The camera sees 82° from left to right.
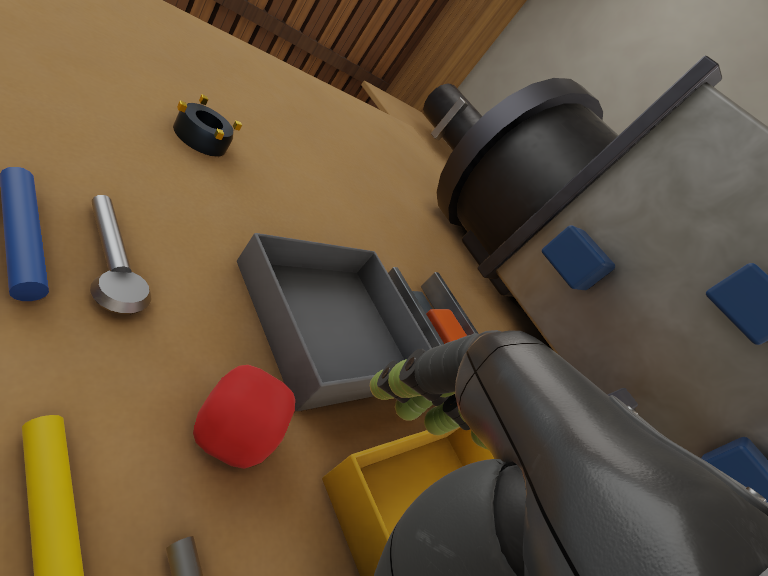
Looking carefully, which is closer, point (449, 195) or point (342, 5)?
point (449, 195)

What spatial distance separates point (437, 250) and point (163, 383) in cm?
58.4

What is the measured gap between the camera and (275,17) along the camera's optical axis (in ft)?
9.713

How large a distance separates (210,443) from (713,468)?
0.295 meters

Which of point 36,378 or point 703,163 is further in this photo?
point 703,163

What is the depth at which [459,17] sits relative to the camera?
325.5 centimetres

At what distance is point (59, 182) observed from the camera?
0.398 metres

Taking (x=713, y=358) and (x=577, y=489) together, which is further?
(x=713, y=358)

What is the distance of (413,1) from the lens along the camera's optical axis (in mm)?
3315

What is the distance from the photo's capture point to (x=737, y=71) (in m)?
2.425

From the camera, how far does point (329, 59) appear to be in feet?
11.012

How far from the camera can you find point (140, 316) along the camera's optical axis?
1.184 feet

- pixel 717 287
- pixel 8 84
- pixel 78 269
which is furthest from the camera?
pixel 717 287

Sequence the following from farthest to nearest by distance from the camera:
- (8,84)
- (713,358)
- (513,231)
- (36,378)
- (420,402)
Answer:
(513,231), (713,358), (8,84), (36,378), (420,402)

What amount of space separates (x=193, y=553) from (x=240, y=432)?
71 millimetres

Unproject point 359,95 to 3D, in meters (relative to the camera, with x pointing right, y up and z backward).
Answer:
(-0.209, 1.639, -3.767)

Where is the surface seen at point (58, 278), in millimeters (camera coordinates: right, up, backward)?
(-249, 7, -339)

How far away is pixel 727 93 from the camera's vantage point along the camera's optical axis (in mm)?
2451

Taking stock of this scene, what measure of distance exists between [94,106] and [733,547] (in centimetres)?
62.2

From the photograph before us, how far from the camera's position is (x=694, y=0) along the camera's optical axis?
257.4 cm

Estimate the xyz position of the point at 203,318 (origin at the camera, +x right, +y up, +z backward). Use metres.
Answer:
(-0.162, -0.027, -0.398)

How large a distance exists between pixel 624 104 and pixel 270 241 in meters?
3.062

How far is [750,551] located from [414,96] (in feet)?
12.468
